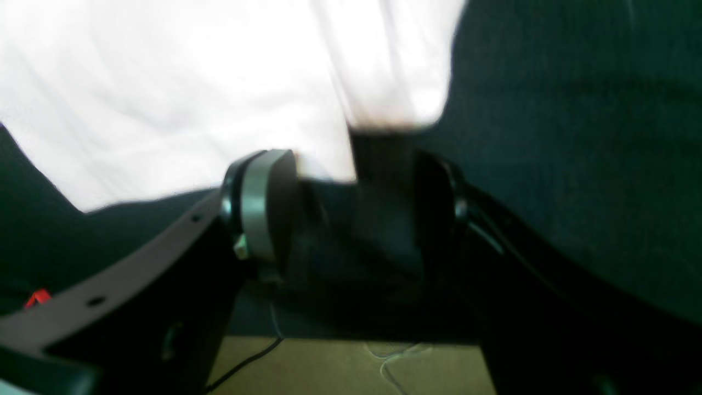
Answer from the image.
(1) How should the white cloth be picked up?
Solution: Pinch an edge gently
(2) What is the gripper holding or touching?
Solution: The gripper's fingers are open and don't appear to be holding anything, though one is right by the white cloth.
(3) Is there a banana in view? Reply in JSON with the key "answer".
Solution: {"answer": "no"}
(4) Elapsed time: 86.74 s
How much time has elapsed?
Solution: 86.74 s
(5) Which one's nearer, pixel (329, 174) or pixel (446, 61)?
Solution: Checking pixel (329, 174) against pixel (446, 61), the one with less depth is pixel (446, 61).
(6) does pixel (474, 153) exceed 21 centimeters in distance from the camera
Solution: No.
